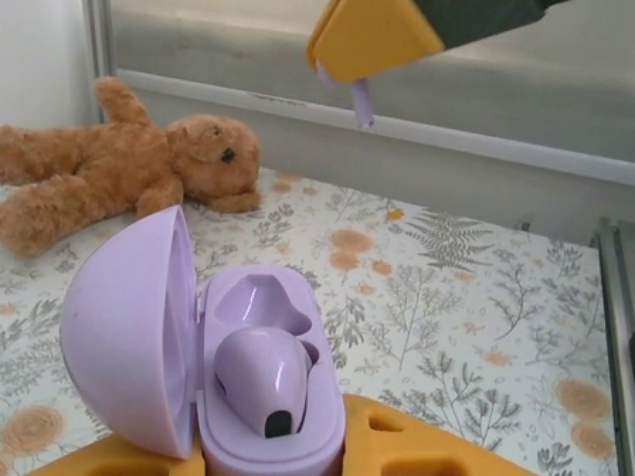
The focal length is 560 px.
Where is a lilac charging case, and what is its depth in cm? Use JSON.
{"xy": [141, 337], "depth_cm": 6.8}
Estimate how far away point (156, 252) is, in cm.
7.9
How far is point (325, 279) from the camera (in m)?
0.549
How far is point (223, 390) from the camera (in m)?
0.079
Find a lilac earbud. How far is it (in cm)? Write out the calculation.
Pixel: (262, 366)
Opposite edges: (262, 327), (262, 435)
Span in the image = 435 - 327 = 108 px
True span: about 1.4 cm
Depth = focal length * true span / span in the image = 560 * 1.4 / 108 = 7.3 cm
